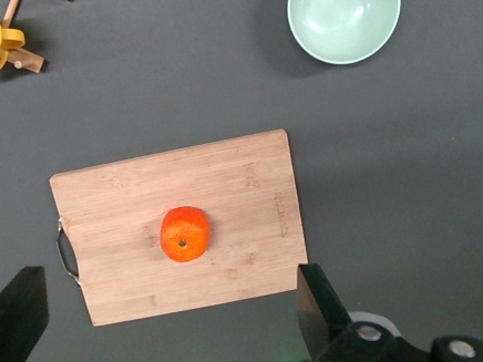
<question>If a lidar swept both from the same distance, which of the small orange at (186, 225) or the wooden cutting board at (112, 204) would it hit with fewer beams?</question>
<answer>the small orange</answer>
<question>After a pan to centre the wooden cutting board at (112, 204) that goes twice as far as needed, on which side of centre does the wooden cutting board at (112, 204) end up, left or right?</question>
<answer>right</answer>
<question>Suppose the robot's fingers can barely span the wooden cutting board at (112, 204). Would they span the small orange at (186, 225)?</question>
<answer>yes</answer>
